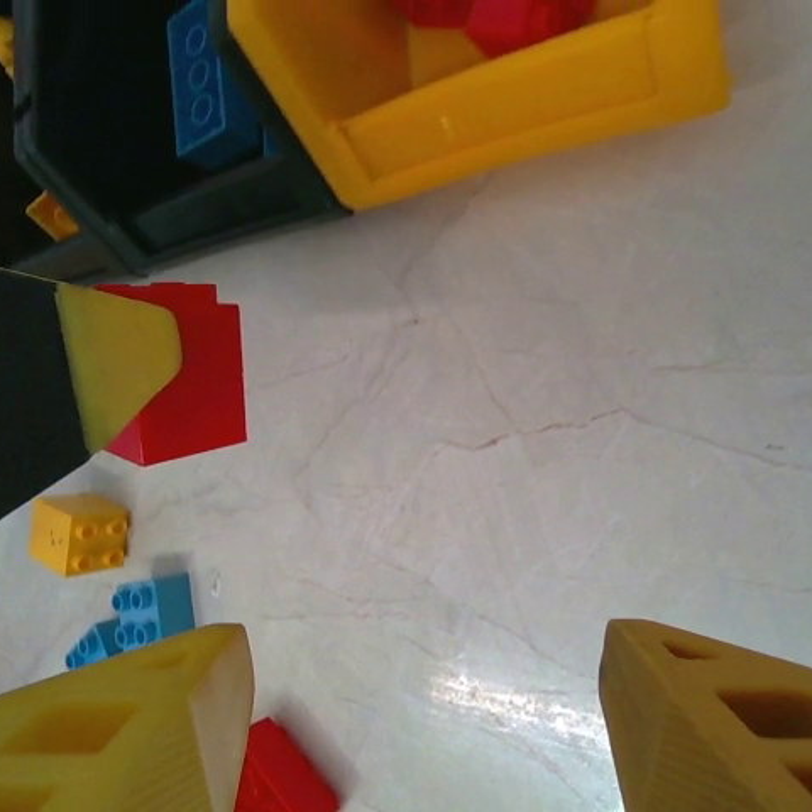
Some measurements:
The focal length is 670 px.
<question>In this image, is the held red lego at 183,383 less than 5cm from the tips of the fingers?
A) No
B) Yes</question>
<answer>A) No</answer>
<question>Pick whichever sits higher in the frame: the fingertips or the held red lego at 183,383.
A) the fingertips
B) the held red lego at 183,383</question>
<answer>B) the held red lego at 183,383</answer>
